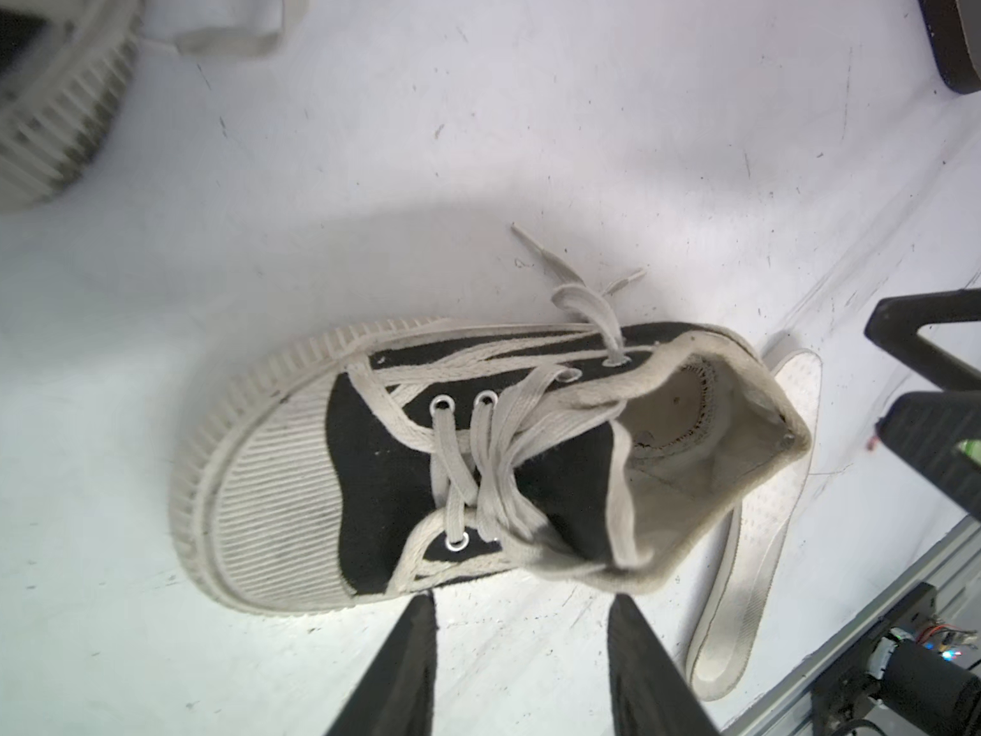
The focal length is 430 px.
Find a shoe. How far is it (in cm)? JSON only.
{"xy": [417, 455], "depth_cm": 14.4}
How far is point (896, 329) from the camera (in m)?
0.16
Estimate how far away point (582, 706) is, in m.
0.26
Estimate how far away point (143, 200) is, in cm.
13.8
